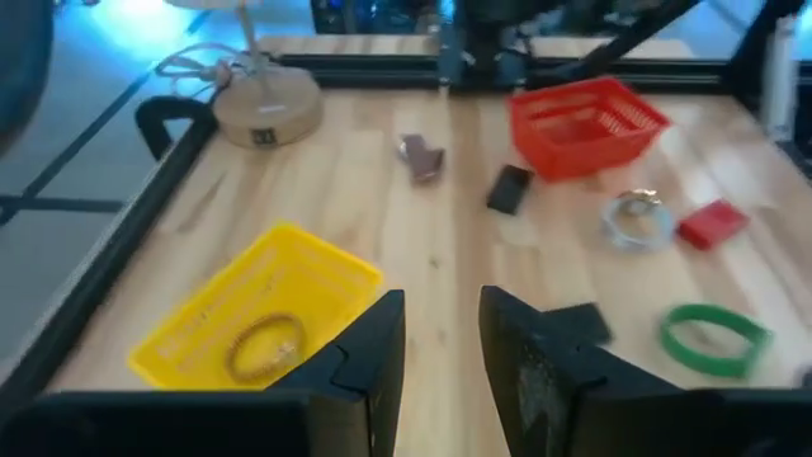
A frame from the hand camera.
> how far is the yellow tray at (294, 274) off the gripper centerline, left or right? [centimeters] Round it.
Roughly 12 cm left for the yellow tray.
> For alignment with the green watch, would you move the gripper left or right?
Pretty sure it's right.
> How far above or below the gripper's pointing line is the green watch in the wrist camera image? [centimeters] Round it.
Roughly 14 cm down.
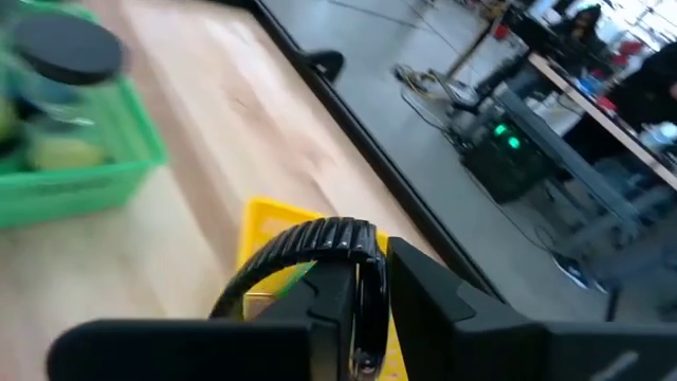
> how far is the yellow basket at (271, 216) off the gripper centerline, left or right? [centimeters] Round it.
Roughly 6 cm left for the yellow basket at (271, 216).
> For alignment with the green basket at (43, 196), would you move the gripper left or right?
Pretty sure it's left.
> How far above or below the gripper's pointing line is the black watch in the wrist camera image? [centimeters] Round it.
Roughly 1 cm up.
